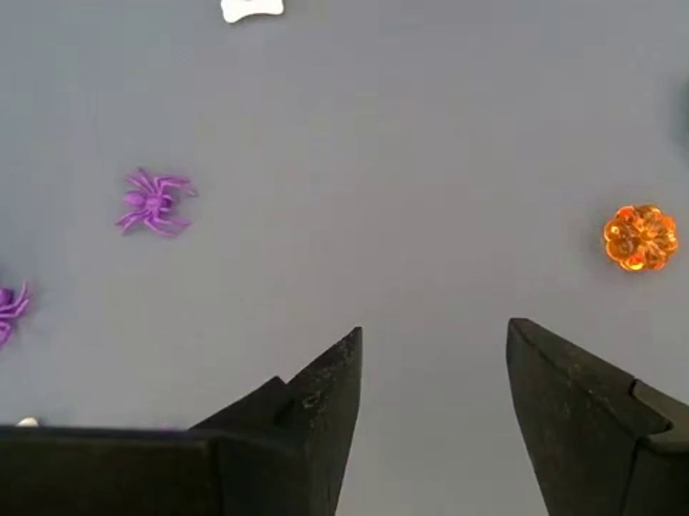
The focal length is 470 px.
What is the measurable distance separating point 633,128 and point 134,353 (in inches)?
8.11

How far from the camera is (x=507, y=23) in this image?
17.9 cm

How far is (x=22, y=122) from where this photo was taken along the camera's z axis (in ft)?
0.665

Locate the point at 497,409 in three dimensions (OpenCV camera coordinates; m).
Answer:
(0.054, 0.053, 0.158)

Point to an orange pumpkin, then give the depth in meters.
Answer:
(639,235), 0.152 meters

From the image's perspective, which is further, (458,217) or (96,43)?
(96,43)

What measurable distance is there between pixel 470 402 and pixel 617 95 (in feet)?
0.419

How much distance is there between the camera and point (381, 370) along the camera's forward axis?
0.544ft

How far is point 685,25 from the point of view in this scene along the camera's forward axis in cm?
16.8

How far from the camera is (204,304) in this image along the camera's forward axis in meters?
0.179

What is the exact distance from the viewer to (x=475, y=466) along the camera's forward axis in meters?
0.156

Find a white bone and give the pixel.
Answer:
[251, 10]

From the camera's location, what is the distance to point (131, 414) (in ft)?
0.581

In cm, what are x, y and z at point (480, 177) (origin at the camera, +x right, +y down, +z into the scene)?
(5.1, -3.0, 17.1)

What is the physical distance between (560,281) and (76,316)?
183 millimetres

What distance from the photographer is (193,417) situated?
17.3cm

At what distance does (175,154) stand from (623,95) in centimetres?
17.5

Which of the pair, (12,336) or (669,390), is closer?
(669,390)
